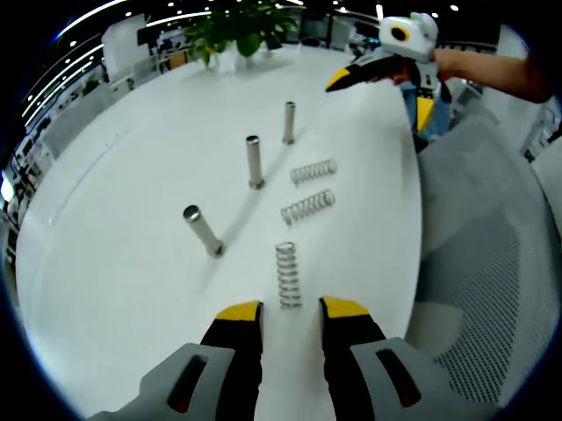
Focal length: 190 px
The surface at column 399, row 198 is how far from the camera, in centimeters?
Maybe 19.3 cm.
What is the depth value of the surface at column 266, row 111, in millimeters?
287 mm or so.
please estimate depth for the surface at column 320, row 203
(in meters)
Maybe 0.183 m.
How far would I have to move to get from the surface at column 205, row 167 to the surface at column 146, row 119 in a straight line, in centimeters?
29.7 cm
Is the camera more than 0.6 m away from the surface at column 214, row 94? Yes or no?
No.
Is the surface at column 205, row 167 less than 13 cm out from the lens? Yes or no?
No.
